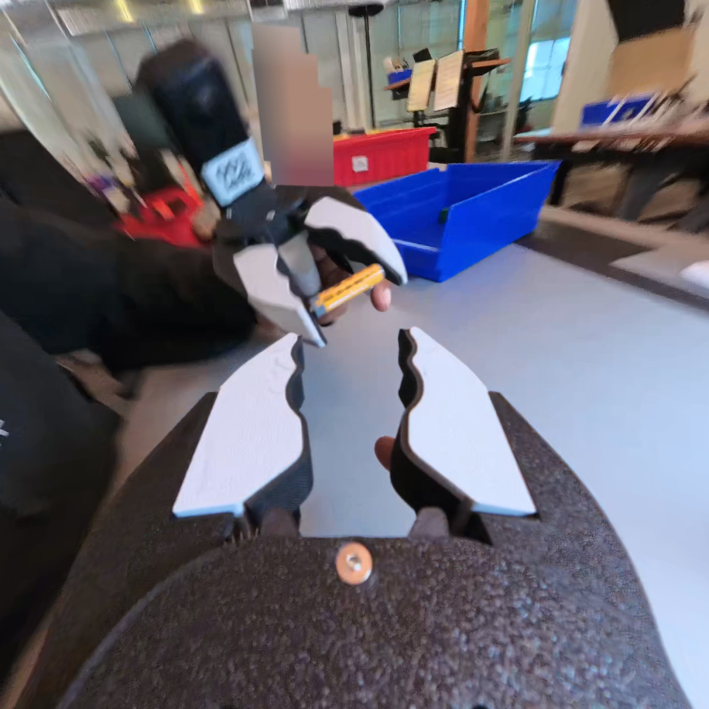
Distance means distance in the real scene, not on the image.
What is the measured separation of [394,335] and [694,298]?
0.315 meters

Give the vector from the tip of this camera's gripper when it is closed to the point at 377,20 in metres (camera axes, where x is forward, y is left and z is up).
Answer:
(4.731, -0.385, 5.466)

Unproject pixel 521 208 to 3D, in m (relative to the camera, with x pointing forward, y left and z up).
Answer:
(0.458, -0.258, 0.226)

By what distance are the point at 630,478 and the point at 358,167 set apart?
34.67 inches

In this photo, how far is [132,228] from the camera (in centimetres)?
97.5

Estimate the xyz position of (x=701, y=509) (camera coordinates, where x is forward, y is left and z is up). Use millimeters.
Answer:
(161, -188, -84)

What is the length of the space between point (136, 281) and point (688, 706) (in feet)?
1.398

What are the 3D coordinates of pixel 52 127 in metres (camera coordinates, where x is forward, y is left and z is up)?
(4.449, 4.515, 3.394)

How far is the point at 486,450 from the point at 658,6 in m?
2.246

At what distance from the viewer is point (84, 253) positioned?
31.0 centimetres

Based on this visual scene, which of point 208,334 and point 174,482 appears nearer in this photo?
point 174,482

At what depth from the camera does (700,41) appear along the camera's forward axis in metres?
3.082

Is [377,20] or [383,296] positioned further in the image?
[377,20]

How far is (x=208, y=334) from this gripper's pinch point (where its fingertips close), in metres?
0.273

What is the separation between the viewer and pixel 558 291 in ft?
1.185

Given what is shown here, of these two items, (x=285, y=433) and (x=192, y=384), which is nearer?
(x=285, y=433)

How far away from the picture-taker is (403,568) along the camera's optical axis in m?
0.049

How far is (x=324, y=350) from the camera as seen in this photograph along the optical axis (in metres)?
0.327

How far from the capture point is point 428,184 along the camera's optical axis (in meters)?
0.583

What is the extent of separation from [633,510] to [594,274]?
326mm

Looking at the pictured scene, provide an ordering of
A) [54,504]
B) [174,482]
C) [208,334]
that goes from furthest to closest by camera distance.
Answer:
[208,334] → [54,504] → [174,482]

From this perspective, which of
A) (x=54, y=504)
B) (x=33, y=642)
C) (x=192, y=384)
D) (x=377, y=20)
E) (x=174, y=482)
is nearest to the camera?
(x=174, y=482)

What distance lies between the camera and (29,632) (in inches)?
6.23

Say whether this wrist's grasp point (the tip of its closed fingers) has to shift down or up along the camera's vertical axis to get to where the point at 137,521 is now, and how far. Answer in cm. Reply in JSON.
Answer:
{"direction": "down", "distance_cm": 4.2}

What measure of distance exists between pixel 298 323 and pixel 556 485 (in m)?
0.123

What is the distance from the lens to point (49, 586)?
6.69 inches

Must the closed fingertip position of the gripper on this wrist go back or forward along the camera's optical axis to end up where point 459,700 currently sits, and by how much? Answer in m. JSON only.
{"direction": "back", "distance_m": 0.107}
